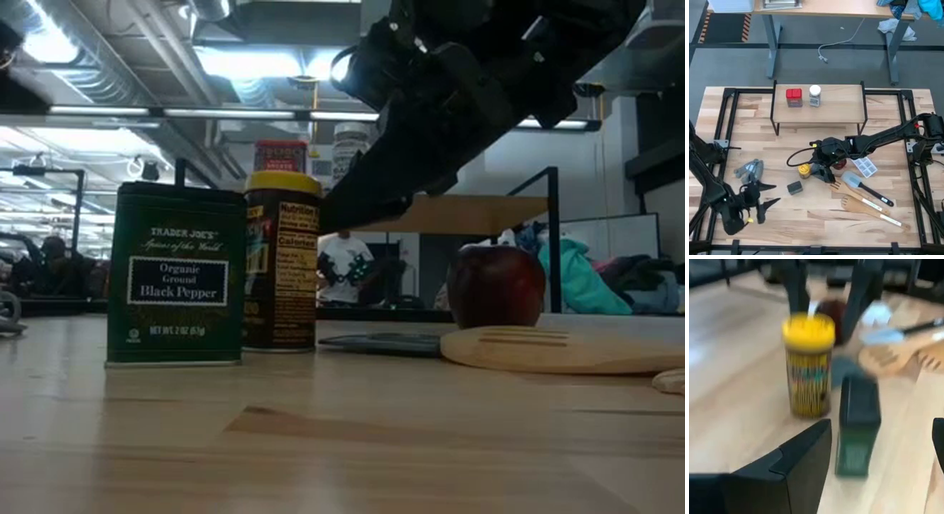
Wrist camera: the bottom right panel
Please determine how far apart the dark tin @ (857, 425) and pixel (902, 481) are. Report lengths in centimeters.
Around 9.7 cm.
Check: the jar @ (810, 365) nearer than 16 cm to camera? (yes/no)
No.
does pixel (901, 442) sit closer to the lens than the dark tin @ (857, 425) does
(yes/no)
No.
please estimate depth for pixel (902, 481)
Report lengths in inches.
Around 8.4 in.
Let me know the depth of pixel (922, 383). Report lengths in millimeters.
Around 323 mm.
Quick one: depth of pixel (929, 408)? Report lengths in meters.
Around 0.283 m.
